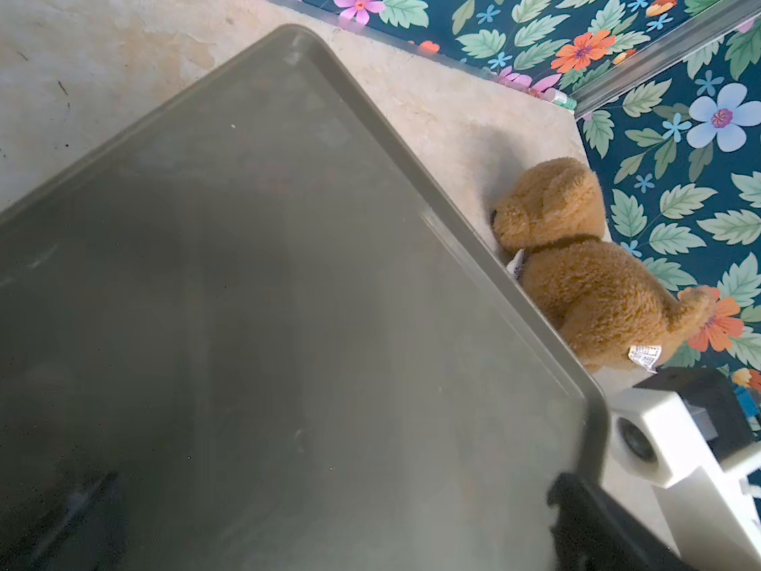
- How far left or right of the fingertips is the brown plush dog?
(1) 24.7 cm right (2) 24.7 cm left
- 1
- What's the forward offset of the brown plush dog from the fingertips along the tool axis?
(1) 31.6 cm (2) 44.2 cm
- 1
